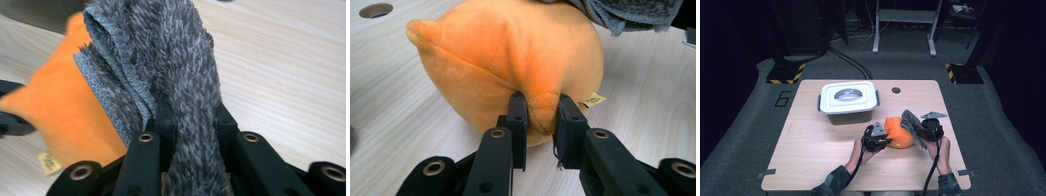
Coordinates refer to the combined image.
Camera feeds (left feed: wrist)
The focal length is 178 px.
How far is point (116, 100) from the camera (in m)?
0.09
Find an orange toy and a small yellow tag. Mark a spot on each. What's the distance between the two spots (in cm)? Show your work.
Orange toy: at (61, 110), depth ~ 11.9 cm
Small yellow tag: at (50, 162), depth ~ 12.7 cm
Offset in the image plane ~ 4.0 cm
Depth offset = 12.7 - 11.9 = 0.8 cm
Total distance = sqrt(offset in the image plane**2 + depth offset**2) = sqrt(4.0**2 + 0.8**2) = 4.1 cm
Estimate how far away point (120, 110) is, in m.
0.09
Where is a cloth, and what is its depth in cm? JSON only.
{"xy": [192, 81], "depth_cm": 8.0}
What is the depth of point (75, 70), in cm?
11.0
